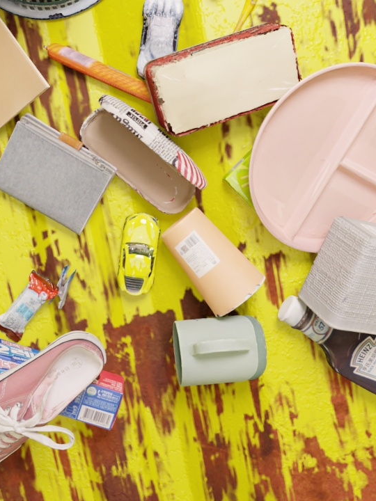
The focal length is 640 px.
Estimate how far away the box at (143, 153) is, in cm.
75.6
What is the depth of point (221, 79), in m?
0.692
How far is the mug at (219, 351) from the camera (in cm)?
78.4
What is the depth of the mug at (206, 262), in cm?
78.6
